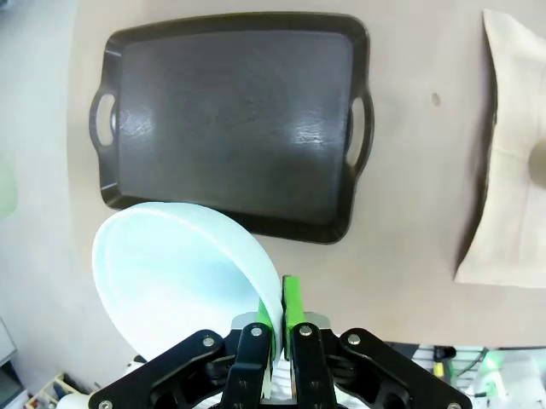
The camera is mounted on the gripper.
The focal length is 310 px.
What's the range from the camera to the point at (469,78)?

approx. 12.5 in

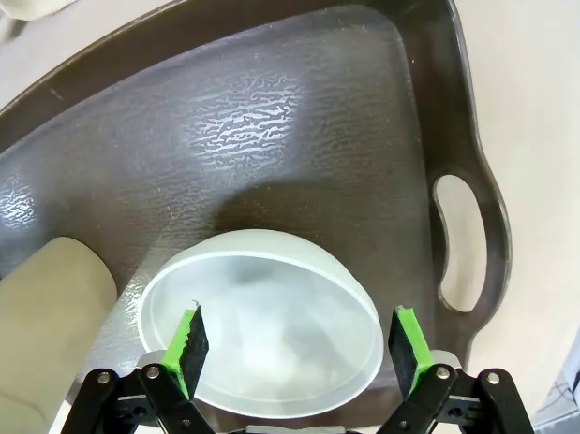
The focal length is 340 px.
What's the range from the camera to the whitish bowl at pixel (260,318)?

approx. 7.6 in

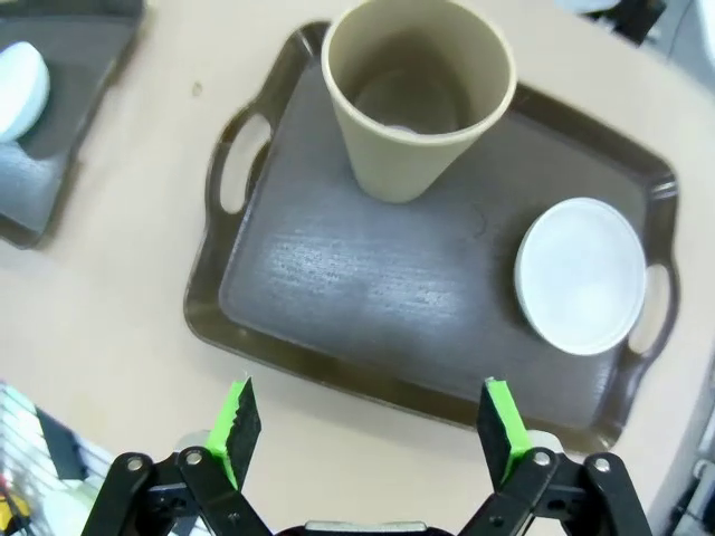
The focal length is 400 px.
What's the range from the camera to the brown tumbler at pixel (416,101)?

approx. 12.6 in

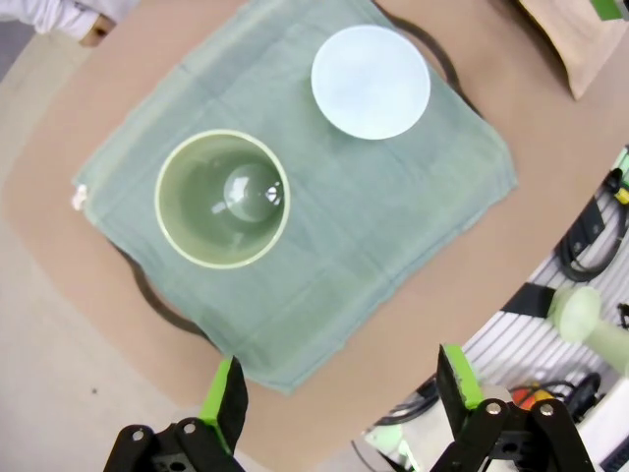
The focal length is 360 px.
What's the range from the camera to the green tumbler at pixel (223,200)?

approx. 14.3 in

